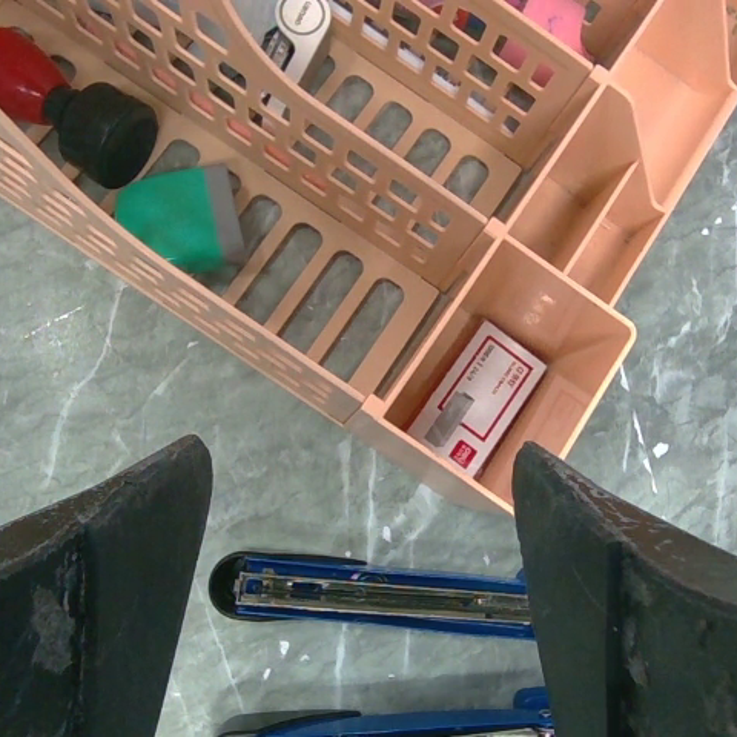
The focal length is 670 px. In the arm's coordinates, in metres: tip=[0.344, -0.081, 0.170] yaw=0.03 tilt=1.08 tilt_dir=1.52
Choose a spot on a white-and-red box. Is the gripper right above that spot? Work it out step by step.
White-and-red box: at (481, 392)
Going straight down, the gripper lands at: (321, 475)
Gap right in the picture ≈ 0.072 m
Gap up in the picture ≈ 0.038 m
Picture right, in the arm's axes = (cos(yaw), sin(yaw)) = (cos(0.03), sin(0.03)) = (1.000, 0.030)
Picture up, in the arm's axes = (-sin(yaw), cos(yaw)) = (-0.030, 1.000)
Move = gap right × picture right + gap up × picture up = 0.072 × (1.000, 0.030) + 0.038 × (-0.030, 1.000) = (0.071, 0.040) m
Goal = tip + move = (0.344, -0.081) + (0.071, 0.040) = (0.415, -0.041) m
Length of the move = √(0.071² + 0.040²) = 0.081 m
Lined up (within 0.02 m)? 0.081 ≥ 0.02, so no
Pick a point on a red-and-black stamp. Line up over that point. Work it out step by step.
Red-and-black stamp: at (60, 100)
Going straight down, the gripper lands at: (321, 475)
Gap right in the picture ≈ -0.116 m
Gap up in the picture ≈ 0.154 m
Picture right, in the arm's axes = (cos(yaw), sin(yaw)) = (cos(0.03), sin(0.03)) = (1.000, 0.030)
Picture up, in the arm's axes = (-sin(yaw), cos(yaw)) = (-0.030, 1.000)
Move = gap right × picture right + gap up × picture up = -0.116 × (1.000, 0.030) + 0.154 × (-0.030, 1.000) = (-0.121, 0.151) m
Goal = tip + move = (0.344, -0.081) + (-0.121, 0.151) = (0.223, 0.070) m
Length of the move = √((-0.121)² + 0.151²) = 0.193 m
Lined up before the move (within 0.02 m)? 0.193 ≥ 0.02, so no
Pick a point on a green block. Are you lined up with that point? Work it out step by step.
Green block: at (185, 215)
Going straight down, the gripper lands at: (321, 475)
Gap right in the picture ≈ -0.064 m
Gap up in the picture ≈ 0.110 m
Picture right, in the arm's axes = (cos(yaw), sin(yaw)) = (cos(0.03), sin(0.03)) = (1.000, 0.030)
Picture up, in the arm's axes = (-sin(yaw), cos(yaw)) = (-0.030, 1.000)
Move = gap right × picture right + gap up × picture up = -0.064 × (1.000, 0.030) + 0.110 × (-0.030, 1.000) = (-0.067, 0.108) m
Goal = tip + move = (0.344, -0.081) + (-0.067, 0.108) = (0.277, 0.027) m
Length of the move = √((-0.067)² + 0.108²) = 0.127 m
Lined up (within 0.02 m)? 0.127 ≥ 0.02, so no
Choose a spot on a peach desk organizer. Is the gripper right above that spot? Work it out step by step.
Peach desk organizer: at (598, 138)
Going straight down, the gripper lands at: (321, 475)
Gap right in the picture ≈ 0.113 m
Gap up in the picture ≈ 0.145 m
Picture right, in the arm's axes = (cos(yaw), sin(yaw)) = (cos(0.03), sin(0.03)) = (1.000, 0.030)
Picture up, in the arm's axes = (-sin(yaw), cos(yaw)) = (-0.030, 1.000)
Move = gap right × picture right + gap up × picture up = 0.113 × (1.000, 0.030) + 0.145 × (-0.030, 1.000) = (0.109, 0.148) m
Goal = tip + move = (0.344, -0.081) + (0.109, 0.148) = (0.453, 0.067) m
Length of the move = √(0.109² + 0.148²) = 0.184 m
Lined up (within 0.02 m)? 0.184 ≥ 0.02, so no
